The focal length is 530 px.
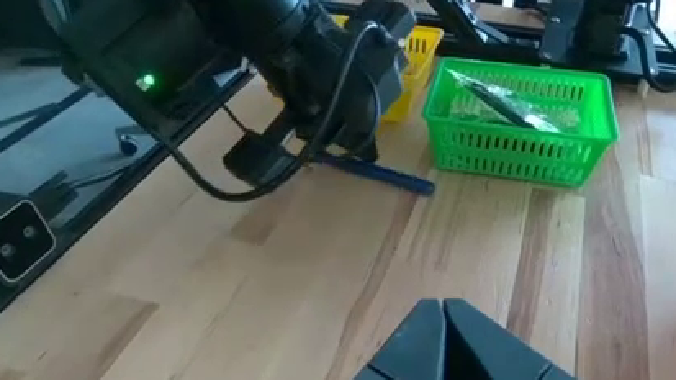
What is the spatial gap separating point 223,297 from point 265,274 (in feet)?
0.107

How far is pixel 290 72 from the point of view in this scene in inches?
14.12

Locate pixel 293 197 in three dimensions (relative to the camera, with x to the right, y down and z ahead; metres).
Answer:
(-0.035, 0.007, 0.442)

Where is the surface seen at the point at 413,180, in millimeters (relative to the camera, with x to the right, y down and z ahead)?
(64, -7, 441)

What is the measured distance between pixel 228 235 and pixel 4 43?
2884 mm

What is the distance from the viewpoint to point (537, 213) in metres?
0.409

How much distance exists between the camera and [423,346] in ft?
0.256

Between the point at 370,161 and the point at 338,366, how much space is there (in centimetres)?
19.8

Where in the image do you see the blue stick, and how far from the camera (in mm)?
(380, 174), 453 mm

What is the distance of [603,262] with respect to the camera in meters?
0.363

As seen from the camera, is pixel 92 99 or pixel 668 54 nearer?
pixel 668 54

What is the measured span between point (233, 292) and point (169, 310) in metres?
0.042

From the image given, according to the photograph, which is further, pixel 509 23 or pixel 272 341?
pixel 509 23

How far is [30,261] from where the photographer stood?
376 millimetres

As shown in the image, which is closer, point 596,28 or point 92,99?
point 596,28

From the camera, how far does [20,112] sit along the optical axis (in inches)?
90.24

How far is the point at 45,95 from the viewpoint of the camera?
93.88 inches

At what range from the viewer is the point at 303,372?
12.27 inches
